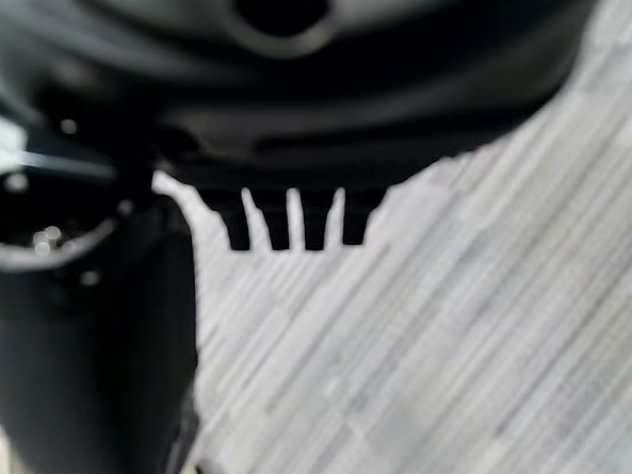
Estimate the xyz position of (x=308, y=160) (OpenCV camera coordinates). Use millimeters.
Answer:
(-2, -16, 66)

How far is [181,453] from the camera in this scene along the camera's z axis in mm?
86

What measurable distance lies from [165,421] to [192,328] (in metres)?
0.021

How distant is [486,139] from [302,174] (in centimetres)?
3.9

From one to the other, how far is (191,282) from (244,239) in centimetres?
5.7

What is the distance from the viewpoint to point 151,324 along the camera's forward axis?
0.062 metres

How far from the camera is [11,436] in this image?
0.058 meters

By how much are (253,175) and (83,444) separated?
63 millimetres

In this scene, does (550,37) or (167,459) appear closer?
(550,37)

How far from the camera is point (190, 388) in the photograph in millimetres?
79

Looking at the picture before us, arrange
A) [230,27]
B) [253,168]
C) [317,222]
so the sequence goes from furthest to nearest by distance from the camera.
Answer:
1. [317,222]
2. [253,168]
3. [230,27]

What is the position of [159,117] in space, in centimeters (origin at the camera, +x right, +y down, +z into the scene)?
(-2.6, -1.9, 5.3)

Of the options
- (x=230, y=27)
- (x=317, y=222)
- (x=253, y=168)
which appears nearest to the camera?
(x=230, y=27)

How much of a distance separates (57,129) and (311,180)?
0.154ft

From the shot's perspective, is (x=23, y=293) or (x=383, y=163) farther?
(x=383, y=163)

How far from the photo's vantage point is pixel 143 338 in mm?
61

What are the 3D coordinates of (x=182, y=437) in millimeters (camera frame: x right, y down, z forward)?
(-35, 53, 82)

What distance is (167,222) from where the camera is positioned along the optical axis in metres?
0.065

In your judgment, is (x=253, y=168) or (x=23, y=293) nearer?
(x=23, y=293)

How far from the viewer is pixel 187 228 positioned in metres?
0.075

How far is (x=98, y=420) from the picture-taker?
0.194 feet

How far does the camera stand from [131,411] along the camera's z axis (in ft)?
0.207

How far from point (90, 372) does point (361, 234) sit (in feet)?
0.326
